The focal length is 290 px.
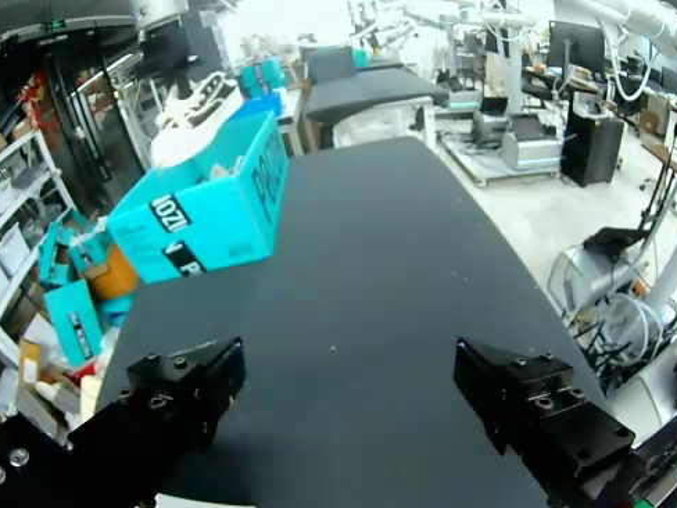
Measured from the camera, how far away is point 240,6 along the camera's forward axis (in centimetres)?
328.6

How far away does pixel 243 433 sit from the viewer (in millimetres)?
269

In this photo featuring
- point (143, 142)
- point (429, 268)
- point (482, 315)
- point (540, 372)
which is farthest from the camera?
point (143, 142)

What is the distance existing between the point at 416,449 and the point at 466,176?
79.51 inches

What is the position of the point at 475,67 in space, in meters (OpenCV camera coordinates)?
(1.747, -2.387, 2.913)

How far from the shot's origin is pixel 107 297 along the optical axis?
51.15 inches

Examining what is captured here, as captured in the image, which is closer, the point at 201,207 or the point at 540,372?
the point at 540,372

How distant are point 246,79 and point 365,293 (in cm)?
189.7

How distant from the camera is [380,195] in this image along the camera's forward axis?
0.57 meters

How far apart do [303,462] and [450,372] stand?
0.18 m

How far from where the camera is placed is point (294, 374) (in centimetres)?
32.0

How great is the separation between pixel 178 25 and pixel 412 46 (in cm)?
414.3

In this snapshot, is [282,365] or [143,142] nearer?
[282,365]

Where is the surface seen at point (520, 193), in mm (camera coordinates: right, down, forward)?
(1210, -390, 1650)

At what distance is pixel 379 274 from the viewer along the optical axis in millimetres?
411

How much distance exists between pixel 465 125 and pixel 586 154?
4.428 ft

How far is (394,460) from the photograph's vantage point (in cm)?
22.5

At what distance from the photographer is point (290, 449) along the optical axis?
9.88 inches

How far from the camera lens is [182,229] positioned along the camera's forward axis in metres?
0.42

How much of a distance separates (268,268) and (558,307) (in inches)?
43.42

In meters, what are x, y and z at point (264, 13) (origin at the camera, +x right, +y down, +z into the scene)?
(-1.236, -3.822, 3.410)

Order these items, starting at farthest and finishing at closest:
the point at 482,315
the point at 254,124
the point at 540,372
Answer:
1. the point at 254,124
2. the point at 482,315
3. the point at 540,372

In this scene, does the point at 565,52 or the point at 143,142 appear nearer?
the point at 565,52
